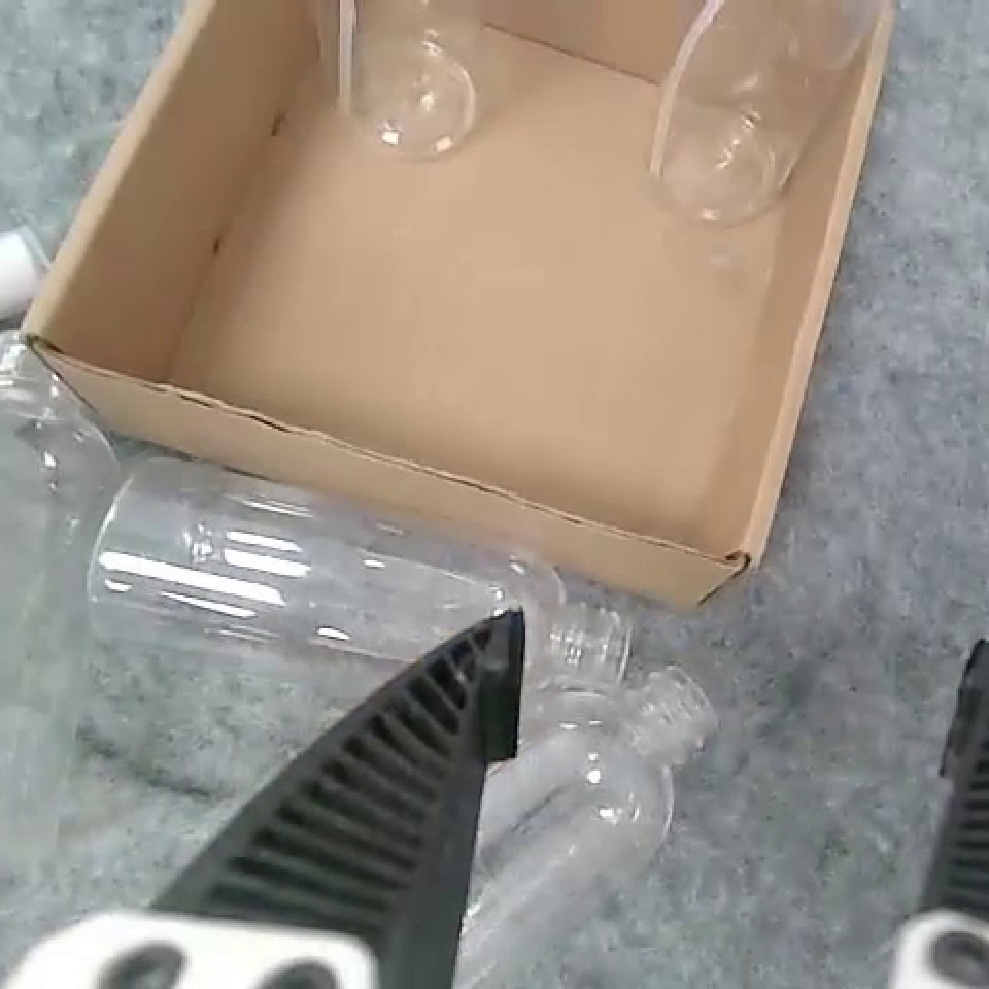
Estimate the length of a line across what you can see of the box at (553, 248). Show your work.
Actual size ≈ 16.2 cm
Opposite edges: (120, 138), (821, 317)
Size in the image = sqrt((821 - 120)^2 + (317 - 138)^2) = 723 px
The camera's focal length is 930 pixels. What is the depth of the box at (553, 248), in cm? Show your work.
Depth = focal length * actual size / size in the image = 930 * 16.2 / 723 = 20.8 cm
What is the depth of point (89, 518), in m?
0.222
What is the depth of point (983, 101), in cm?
30.7
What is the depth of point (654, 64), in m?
0.285
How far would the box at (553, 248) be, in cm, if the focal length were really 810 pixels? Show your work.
Depth = focal length * actual size / size in the image = 810 * 16.2 / 723 = 18.1 cm
